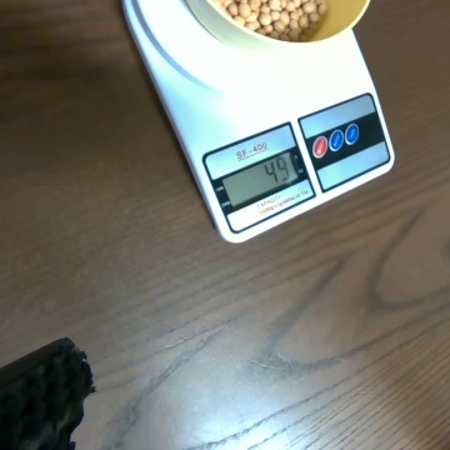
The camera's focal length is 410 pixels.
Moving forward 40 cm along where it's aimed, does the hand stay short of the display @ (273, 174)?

No

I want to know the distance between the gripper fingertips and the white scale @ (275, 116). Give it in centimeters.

Measured at the fingertips, my distance to the white scale @ (275, 116) is 20.9 cm.

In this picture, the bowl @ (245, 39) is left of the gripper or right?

Relative to the end effector, the bowl @ (245, 39) falls on the left.

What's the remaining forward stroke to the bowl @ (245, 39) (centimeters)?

Measured along the approach axis, the fingertips are short of the bowl @ (245, 39) by 16.6 cm.

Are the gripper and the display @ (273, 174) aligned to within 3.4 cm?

Yes

